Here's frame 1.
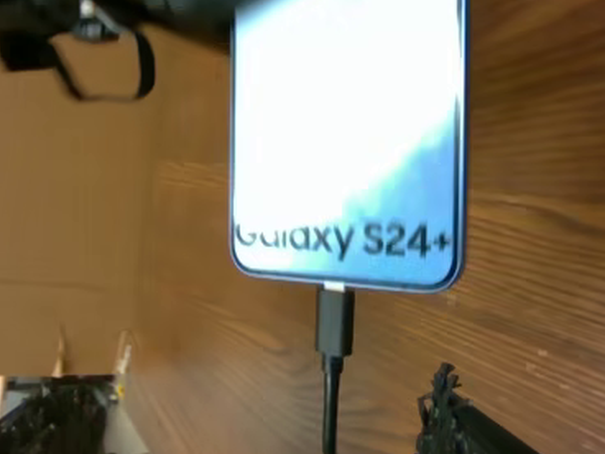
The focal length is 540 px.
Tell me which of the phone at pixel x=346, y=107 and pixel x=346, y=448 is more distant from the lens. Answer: Farther: pixel x=346, y=448
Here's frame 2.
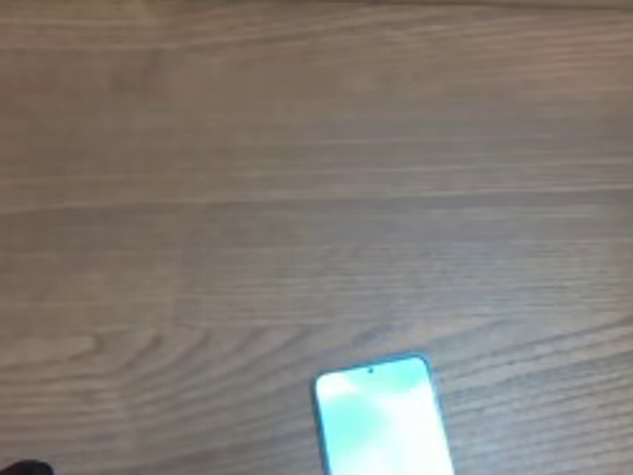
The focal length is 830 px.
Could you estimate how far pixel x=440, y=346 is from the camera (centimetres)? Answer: About 55.3 centimeters from the camera.
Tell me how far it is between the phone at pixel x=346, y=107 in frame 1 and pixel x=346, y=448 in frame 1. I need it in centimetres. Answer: That's roughly 34.5 centimeters.
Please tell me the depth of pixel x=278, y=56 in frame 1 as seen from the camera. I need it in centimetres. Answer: The camera is 16.4 centimeters from pixel x=278, y=56 in frame 1.
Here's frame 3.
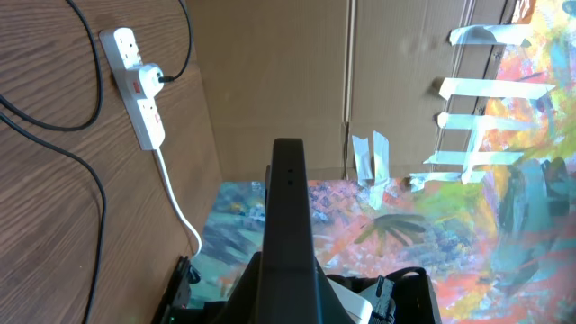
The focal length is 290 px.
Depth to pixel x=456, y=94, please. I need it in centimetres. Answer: 88.6 centimeters.
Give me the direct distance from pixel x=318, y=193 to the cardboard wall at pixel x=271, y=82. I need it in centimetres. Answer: Roughly 44.9 centimeters in a straight line.
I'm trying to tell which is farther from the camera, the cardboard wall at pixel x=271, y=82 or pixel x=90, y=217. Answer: That's the cardboard wall at pixel x=271, y=82.
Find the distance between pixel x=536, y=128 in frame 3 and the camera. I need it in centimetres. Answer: Its depth is about 94.8 centimeters.
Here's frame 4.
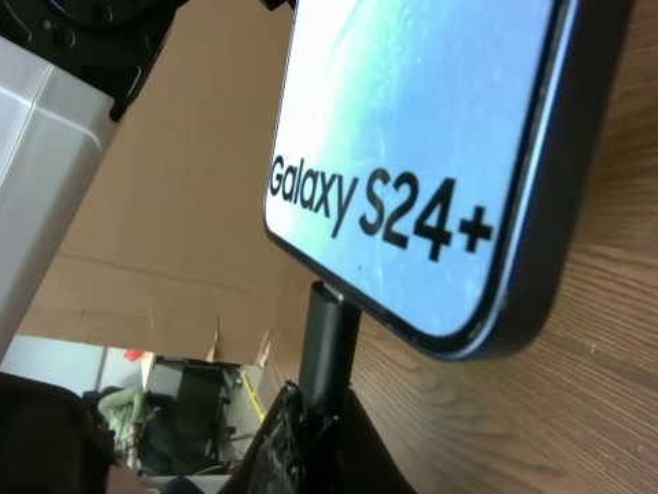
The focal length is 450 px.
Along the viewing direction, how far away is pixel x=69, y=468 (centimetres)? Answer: It's about 23.0 centimeters away.
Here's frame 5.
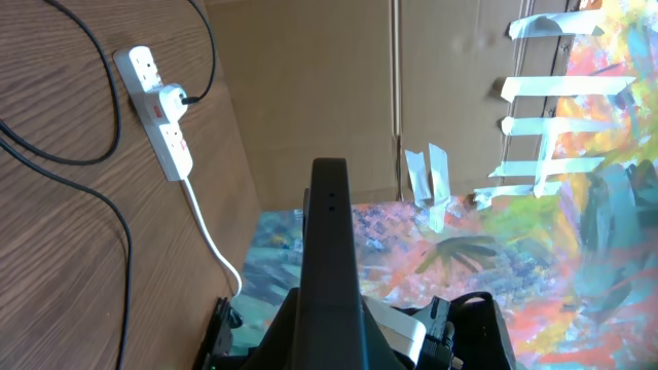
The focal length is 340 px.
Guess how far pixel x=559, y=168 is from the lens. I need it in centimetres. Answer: Estimated at 100.4 centimeters.
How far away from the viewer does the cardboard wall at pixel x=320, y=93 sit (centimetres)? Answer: Roughly 89.0 centimeters.
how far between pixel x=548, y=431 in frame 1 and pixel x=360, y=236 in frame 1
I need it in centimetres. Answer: Close to 21.6 centimeters.
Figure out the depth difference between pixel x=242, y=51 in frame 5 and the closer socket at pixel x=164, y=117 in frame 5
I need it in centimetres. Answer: 36.7 centimeters more distance.
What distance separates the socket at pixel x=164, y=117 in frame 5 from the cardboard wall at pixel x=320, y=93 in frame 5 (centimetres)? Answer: Close to 49.0 centimeters.
